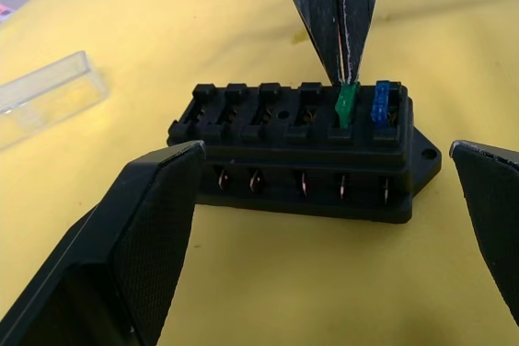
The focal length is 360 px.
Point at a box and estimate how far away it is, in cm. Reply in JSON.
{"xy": [304, 148], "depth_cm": 12.4}
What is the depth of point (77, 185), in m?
0.176
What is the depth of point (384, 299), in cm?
10.9
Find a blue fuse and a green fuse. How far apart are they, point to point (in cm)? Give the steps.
Blue fuse: at (381, 99), depth ≈ 12.1 cm
Green fuse: at (344, 103), depth ≈ 12.6 cm
Offset in the image plane ≈ 1.2 cm
Depth offset = 12.6 - 12.1 = 0.5 cm
Straight-line distance = √(offset in the image plane² + depth offset²) = √(1.2² + 0.5²) = 1.3 cm
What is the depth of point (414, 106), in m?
0.165
